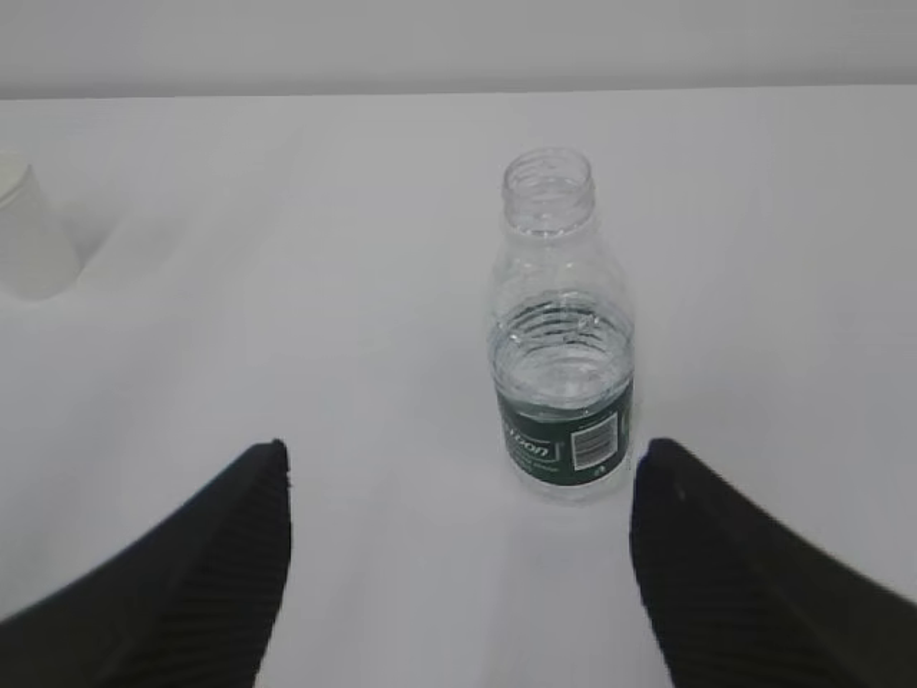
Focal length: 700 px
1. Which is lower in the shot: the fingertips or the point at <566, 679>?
the point at <566, 679>
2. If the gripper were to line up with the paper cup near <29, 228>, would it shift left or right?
left
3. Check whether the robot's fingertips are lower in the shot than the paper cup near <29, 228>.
yes
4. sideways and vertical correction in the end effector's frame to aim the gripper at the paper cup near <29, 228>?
left: 26.5 centimeters and down: 6.2 centimeters
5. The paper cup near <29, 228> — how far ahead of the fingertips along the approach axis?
34.2 centimeters
